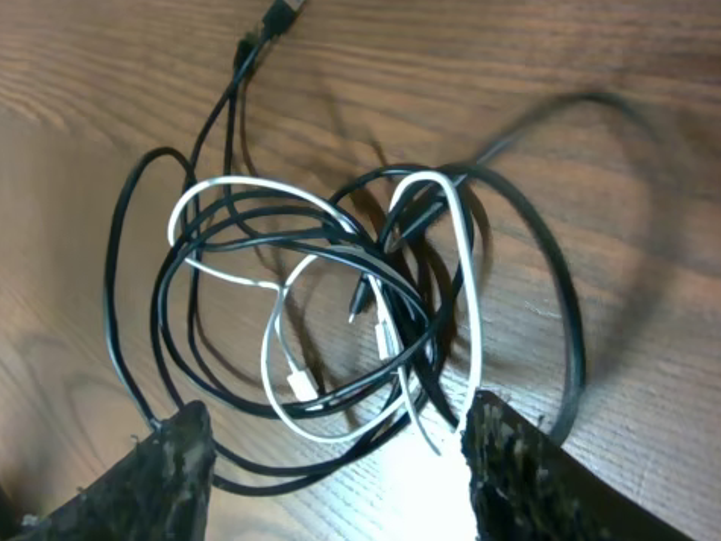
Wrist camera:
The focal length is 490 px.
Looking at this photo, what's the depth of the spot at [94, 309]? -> I'd say 0.398 metres.
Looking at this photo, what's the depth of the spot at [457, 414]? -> I'd say 0.238 metres.
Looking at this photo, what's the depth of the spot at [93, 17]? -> I'd say 0.407 metres.
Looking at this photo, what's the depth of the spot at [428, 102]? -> I'd say 0.248 metres.
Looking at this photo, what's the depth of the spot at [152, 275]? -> I'd say 0.358 metres.
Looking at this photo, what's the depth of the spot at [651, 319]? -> I'd say 0.199 metres.
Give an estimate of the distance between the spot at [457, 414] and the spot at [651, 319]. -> It comes to 0.092 metres.
